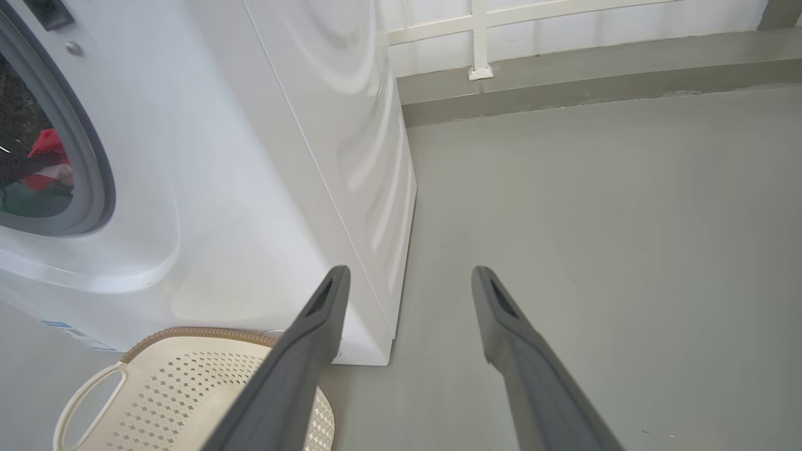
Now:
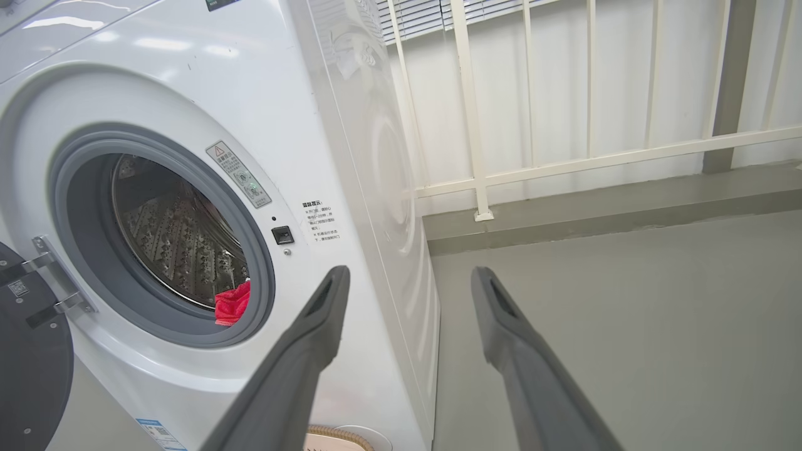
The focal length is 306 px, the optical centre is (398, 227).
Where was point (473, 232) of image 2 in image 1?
[465, 94]
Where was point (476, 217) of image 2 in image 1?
[471, 74]
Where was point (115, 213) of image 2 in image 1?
out of view
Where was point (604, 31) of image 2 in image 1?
out of view
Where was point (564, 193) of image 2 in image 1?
[583, 47]
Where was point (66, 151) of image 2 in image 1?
out of view
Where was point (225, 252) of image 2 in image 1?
hidden
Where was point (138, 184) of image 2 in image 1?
out of view
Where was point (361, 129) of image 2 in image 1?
out of view
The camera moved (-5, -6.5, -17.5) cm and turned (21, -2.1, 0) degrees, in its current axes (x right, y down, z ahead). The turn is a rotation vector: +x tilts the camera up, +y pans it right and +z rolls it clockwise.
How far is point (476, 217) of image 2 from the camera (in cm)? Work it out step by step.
Same point in image 1: (471, 74)
Lens distortion: small
Corrected for the turn = (471, 74) rotated by (-21, 2.1, 0) degrees = (475, 196)
Shift in y = 196 - 217 = -21 px
Pixels from centre = 196 - 227 = -31 px
Depth = (focal length * move down - pixels from centre * move ahead) / shift = (306 * (-6.5) - (-31) * (-17.5)) / (-21) = (-1989 - 542.5) / (-21) = -2531.5 / (-21) = 120.5 cm
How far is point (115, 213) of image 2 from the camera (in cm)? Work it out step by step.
Same point in image 1: out of view, so can't triangulate
Estimated depth ~ 48.1 cm
